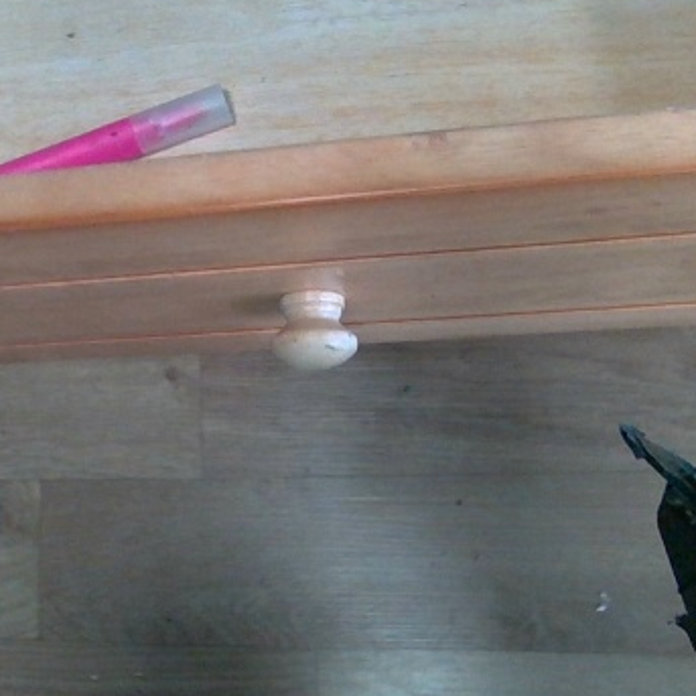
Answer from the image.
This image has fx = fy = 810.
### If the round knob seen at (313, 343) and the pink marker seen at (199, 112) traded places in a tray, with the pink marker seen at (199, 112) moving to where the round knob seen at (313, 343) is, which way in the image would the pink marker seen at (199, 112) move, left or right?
Right

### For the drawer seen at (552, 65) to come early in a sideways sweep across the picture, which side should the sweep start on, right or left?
Right

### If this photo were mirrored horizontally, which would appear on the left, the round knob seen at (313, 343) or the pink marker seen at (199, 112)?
The round knob

